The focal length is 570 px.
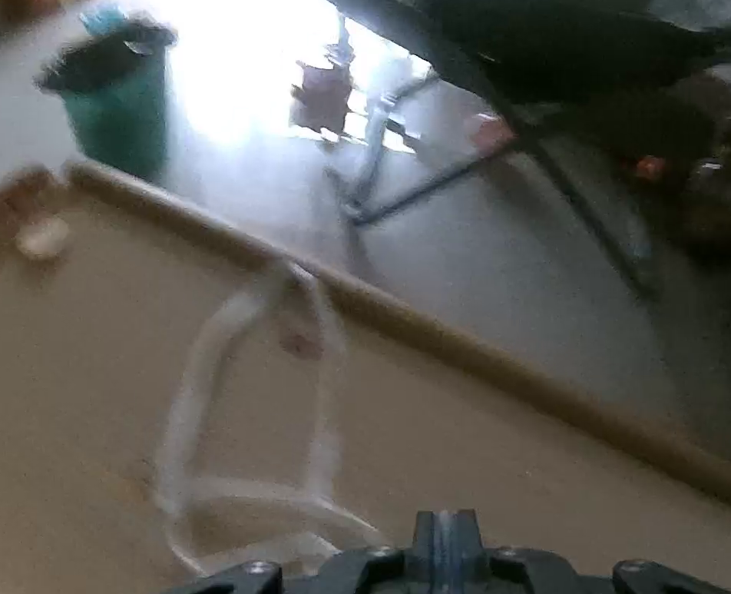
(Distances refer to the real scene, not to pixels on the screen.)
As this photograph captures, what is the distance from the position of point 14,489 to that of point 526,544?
21.9cm

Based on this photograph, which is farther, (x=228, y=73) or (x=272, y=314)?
(x=228, y=73)

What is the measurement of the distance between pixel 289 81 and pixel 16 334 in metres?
1.27

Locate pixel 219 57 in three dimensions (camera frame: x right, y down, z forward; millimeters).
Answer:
(-421, -676, 1470)

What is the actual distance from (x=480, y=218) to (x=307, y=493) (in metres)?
0.91

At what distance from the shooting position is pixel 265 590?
0.08 m

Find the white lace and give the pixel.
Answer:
[186,413]

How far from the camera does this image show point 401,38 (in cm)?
73.8

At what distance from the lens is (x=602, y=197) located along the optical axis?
1.16 meters

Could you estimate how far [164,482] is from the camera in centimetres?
21.2

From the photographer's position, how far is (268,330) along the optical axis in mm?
266

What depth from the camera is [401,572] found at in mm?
92

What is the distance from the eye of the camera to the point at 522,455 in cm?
23.2

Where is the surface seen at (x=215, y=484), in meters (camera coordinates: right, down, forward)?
(-0.061, 0.072, 0.213)

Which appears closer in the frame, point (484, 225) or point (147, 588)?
point (147, 588)

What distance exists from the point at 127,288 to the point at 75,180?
0.12 meters

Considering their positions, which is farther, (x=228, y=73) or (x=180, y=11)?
(x=180, y=11)

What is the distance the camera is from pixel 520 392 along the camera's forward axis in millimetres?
252
